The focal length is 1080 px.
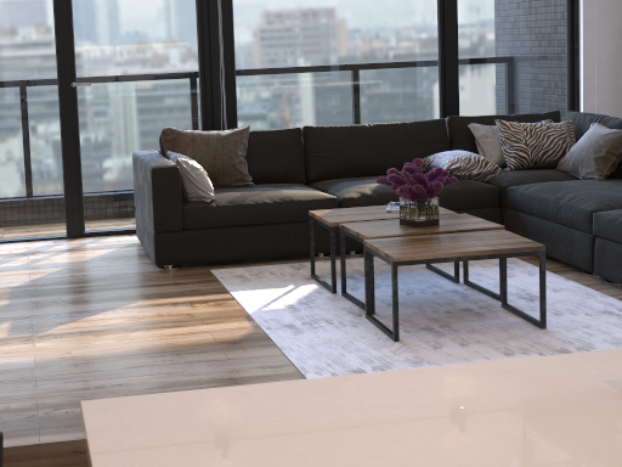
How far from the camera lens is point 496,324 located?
4.68 meters

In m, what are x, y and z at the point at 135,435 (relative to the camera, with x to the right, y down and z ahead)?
(-0.24, 0.28, 1.47)

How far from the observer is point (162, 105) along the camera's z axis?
23.1 ft

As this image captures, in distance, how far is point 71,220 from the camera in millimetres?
6980

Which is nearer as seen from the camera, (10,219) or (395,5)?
(10,219)

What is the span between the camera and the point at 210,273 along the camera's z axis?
5846mm

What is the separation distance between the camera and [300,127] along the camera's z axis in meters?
7.33

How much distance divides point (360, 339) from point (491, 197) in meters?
2.14

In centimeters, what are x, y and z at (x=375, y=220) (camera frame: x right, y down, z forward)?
(31, -6, 524)

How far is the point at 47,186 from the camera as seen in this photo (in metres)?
6.92

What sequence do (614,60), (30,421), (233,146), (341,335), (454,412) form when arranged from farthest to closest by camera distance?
(614,60), (233,146), (341,335), (30,421), (454,412)

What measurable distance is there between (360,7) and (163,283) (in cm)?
271

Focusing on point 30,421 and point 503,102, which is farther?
point 503,102

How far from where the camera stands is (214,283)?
558 cm

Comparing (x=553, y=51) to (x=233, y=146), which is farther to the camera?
(x=553, y=51)

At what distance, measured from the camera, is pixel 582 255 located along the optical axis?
5546 mm

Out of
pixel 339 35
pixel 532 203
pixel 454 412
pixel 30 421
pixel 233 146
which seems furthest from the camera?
pixel 339 35

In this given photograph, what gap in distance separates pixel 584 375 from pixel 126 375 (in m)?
2.64

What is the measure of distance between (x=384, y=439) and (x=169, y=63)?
5827mm

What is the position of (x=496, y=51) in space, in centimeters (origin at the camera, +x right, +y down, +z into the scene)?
(129, -127, 762)

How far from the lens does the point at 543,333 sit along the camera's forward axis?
4.52 m

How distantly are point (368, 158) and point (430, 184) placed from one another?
1.90 metres

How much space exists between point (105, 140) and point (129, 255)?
3.31ft
